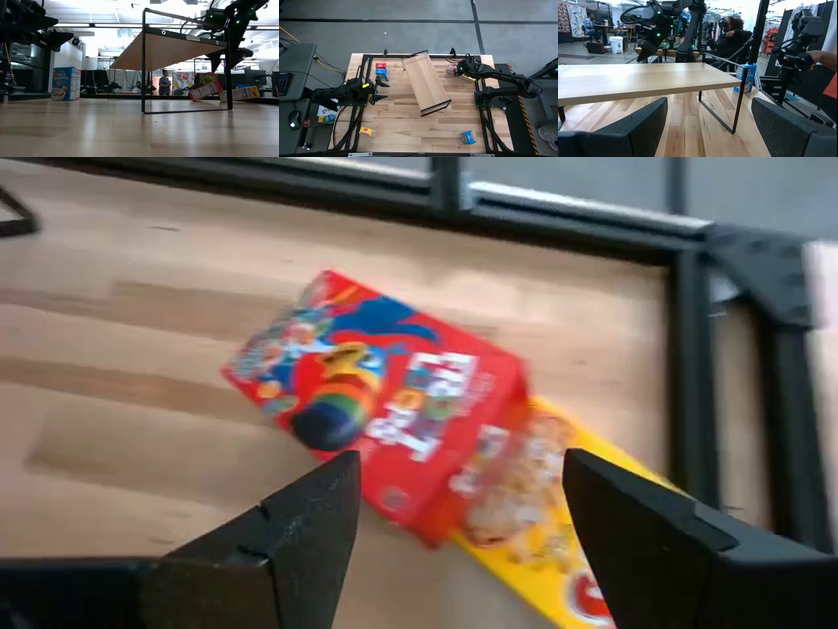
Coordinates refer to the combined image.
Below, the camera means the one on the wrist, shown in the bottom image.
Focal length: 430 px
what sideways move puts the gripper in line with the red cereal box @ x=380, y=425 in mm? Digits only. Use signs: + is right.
-29

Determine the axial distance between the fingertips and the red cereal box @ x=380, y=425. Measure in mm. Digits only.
50

